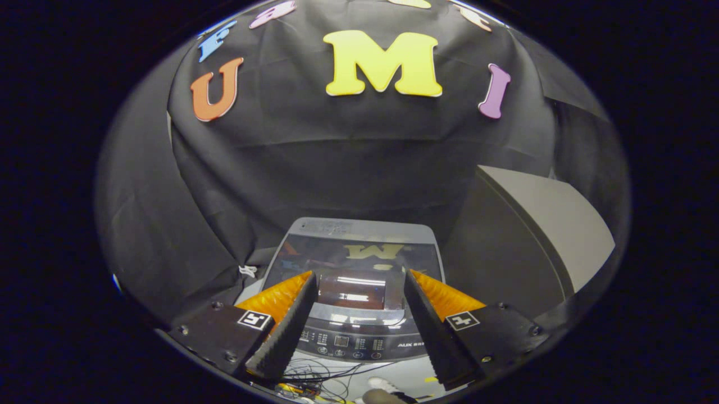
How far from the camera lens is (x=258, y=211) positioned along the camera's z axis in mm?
744

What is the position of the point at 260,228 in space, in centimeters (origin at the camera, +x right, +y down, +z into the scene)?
(-54.5, 14.6, 82.5)

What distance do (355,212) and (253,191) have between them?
45.6 centimetres

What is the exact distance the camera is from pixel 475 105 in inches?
18.05

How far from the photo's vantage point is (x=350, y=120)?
1.681 ft

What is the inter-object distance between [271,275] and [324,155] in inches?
18.07

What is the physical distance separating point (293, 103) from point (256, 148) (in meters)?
0.23

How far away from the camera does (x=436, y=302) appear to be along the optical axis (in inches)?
3.71

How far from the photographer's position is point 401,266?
13.09 inches

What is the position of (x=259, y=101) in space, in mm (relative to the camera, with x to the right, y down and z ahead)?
(-357, -398, 436)

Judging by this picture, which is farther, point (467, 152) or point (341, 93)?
point (467, 152)

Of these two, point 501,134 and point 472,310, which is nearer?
point 472,310

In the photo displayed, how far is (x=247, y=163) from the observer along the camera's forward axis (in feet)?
1.91

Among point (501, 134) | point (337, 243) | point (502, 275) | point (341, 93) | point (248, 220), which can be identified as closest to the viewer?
point (502, 275)

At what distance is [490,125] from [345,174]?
0.61 meters

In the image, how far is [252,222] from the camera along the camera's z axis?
31.43 inches

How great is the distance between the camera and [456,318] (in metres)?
0.07
